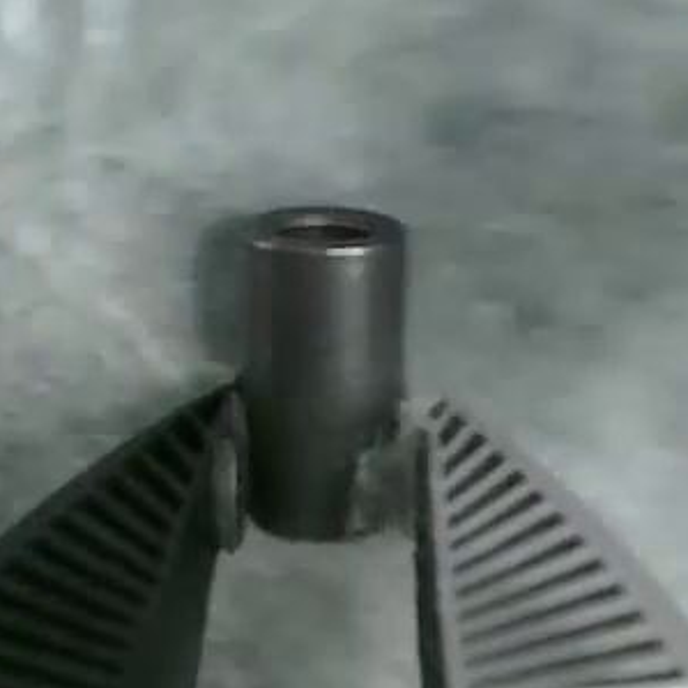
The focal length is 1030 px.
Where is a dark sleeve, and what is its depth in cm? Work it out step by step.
Pixel: (320, 307)
Opposite edges: (318, 539), (324, 208)
Apparent span = √((324 - 318)² + (539 - 208)²) = 331 px
True span ≈ 3.8 cm
Distance from the camera = focal length · true span / apparent span = 1030 · 3.8 / 331 = 11.8 cm
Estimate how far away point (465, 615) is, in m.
0.088
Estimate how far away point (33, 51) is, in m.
0.121
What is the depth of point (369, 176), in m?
0.117
